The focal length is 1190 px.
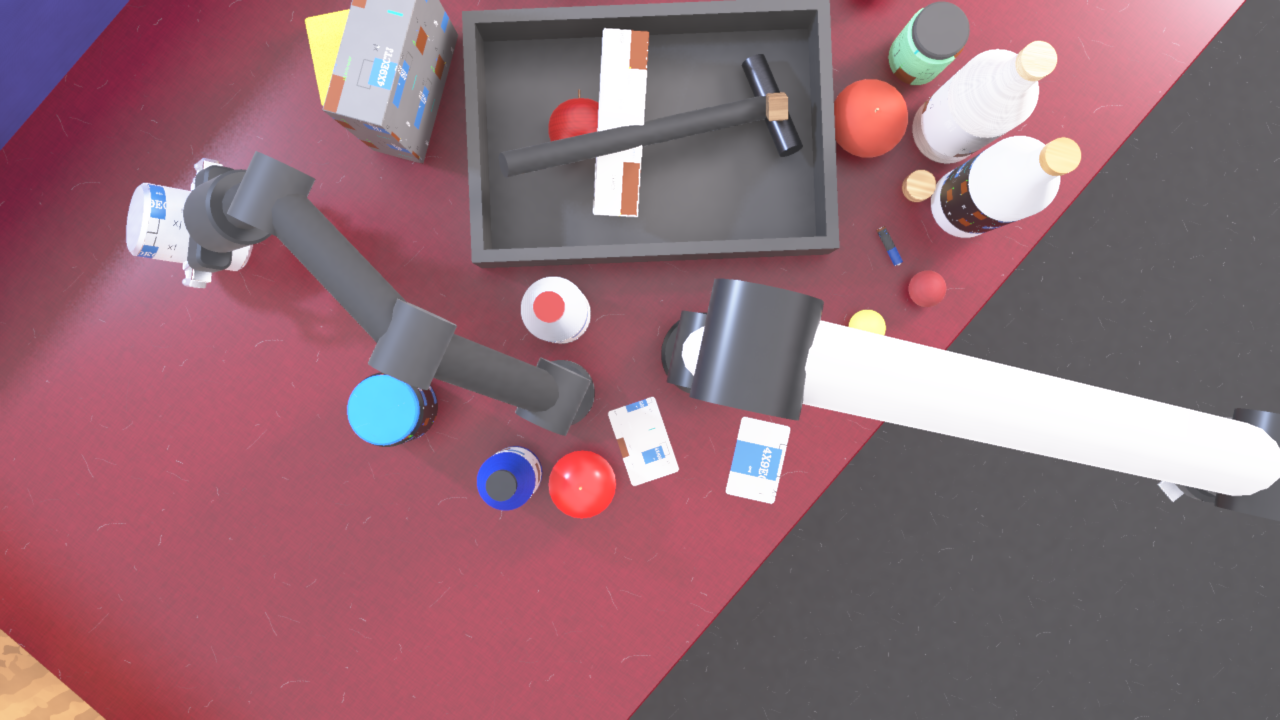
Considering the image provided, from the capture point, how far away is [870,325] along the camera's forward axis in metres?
1.26

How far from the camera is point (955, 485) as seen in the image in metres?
2.02

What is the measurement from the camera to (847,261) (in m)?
1.30

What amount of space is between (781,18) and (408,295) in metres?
0.50

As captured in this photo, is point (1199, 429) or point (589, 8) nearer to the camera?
point (1199, 429)

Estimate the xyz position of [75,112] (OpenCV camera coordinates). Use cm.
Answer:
(-61.9, -27.1, 130.4)

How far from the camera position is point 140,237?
3.838ft

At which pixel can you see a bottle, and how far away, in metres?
(555, 310), 1.123 metres

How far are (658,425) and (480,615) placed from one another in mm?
285

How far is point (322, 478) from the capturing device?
1303mm

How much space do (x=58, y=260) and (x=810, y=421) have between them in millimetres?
843

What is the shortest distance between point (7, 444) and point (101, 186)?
0.30m

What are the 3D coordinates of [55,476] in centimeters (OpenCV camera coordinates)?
(-64.0, 12.8, 130.3)

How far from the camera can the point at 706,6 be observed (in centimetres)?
122.9

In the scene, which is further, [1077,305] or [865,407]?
[1077,305]

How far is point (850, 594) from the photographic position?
2016 mm

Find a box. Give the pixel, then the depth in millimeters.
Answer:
(392,74), 1093 millimeters

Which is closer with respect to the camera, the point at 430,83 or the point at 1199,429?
the point at 1199,429

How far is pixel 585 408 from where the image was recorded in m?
1.27
